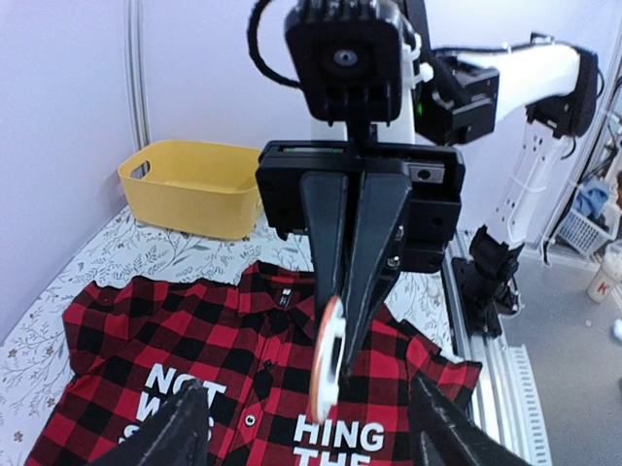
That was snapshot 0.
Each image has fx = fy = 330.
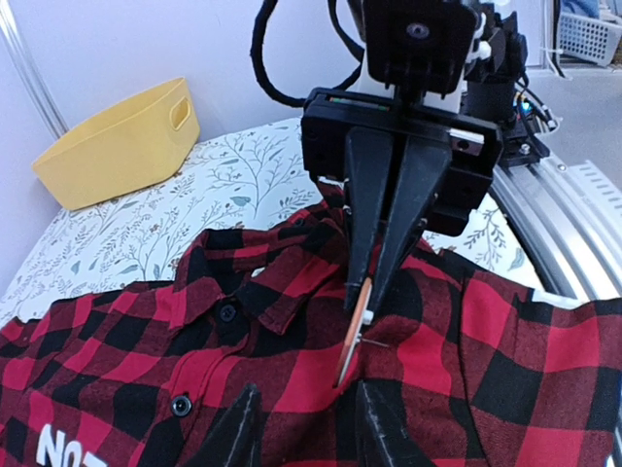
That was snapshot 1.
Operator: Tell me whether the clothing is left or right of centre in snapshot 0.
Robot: left
